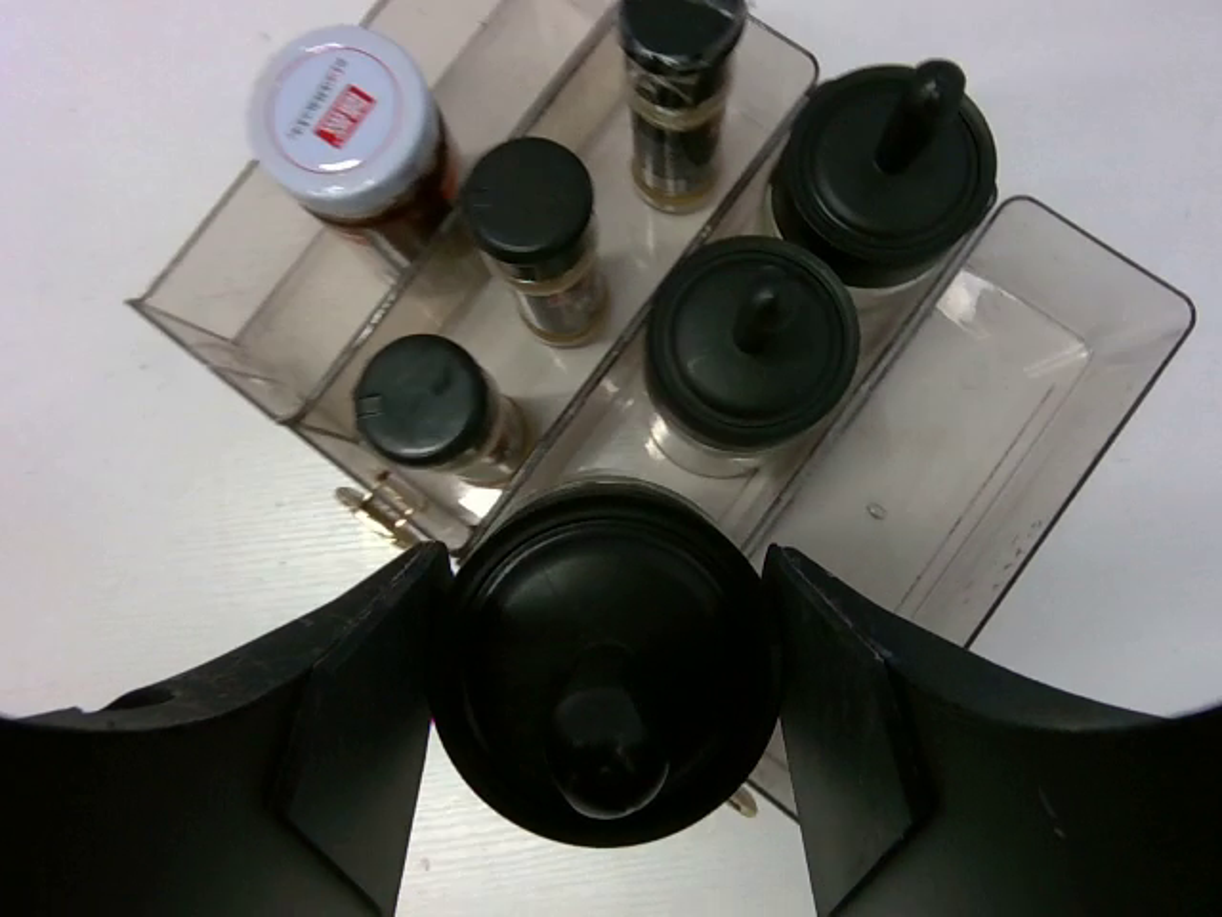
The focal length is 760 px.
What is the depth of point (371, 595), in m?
0.114
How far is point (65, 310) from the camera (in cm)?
34.8
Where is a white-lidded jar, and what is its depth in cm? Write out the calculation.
Position in the image: (346, 128)
Opposite edges: (309, 208), (413, 60)
Apparent size = √((413 − 309)² + (208 − 60)²) = 181 px
Physical size ≈ 5.9 cm
Distance = focal length × physical size / apparent size = 760 × 5.9 / 181 = 24.8 cm
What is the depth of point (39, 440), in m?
0.341
